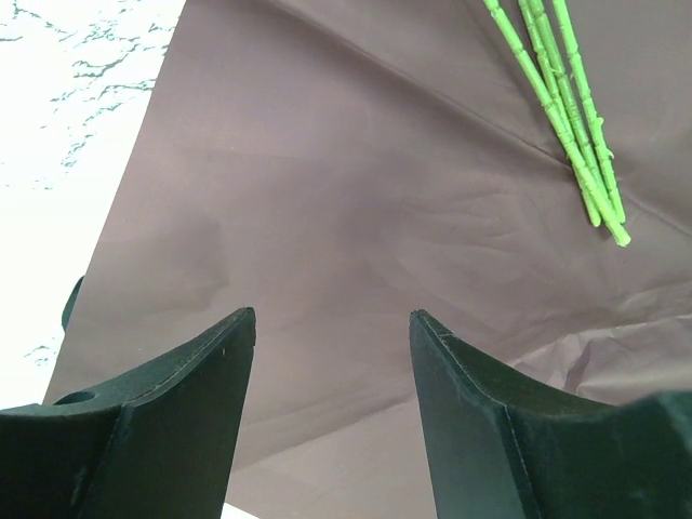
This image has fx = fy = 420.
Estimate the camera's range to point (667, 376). About 27.5cm from the camera.
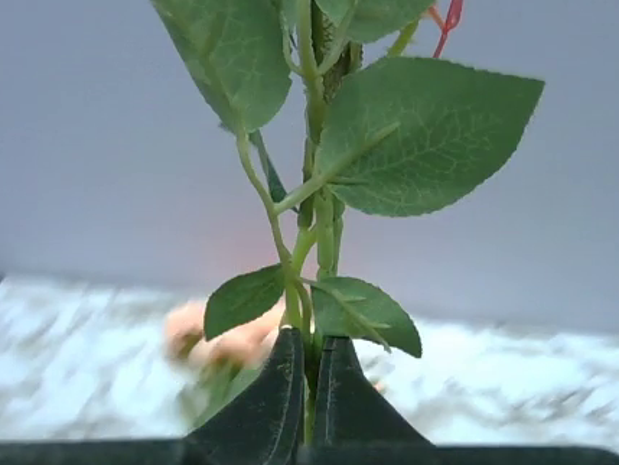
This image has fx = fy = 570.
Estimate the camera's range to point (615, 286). About 58.5cm from the camera.
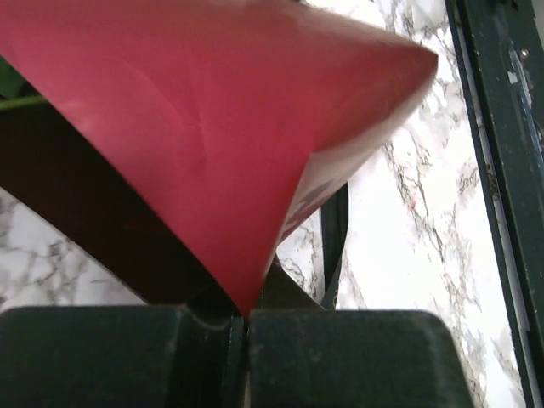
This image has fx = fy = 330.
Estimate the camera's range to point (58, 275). About 18.6cm from the camera.
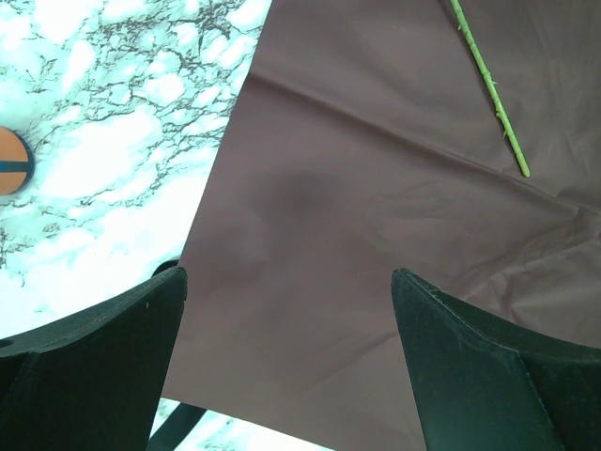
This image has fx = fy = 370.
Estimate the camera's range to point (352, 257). About 32.6cm from the camera.
